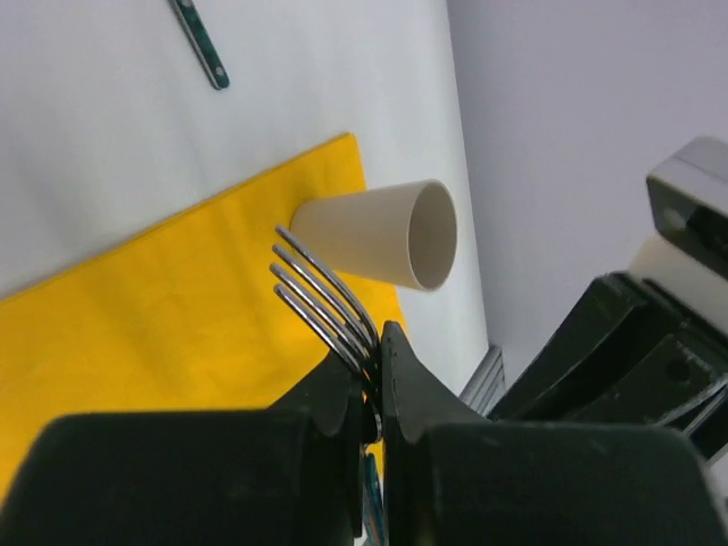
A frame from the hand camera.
- Is the surface at (405, 394) more than 10 centimetres from where the picture was taken?
- no
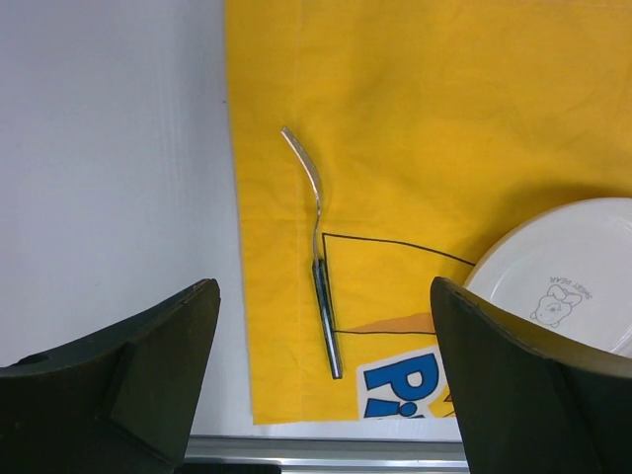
- Is the surface at (61, 109) more than 10 centimetres from where the picture was taken?
- yes
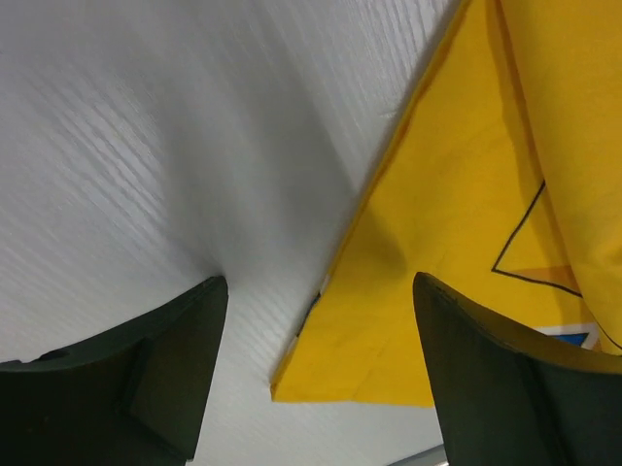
- Is the surface at (3, 176) more than 20 centimetres from where the picture was taken?
- no
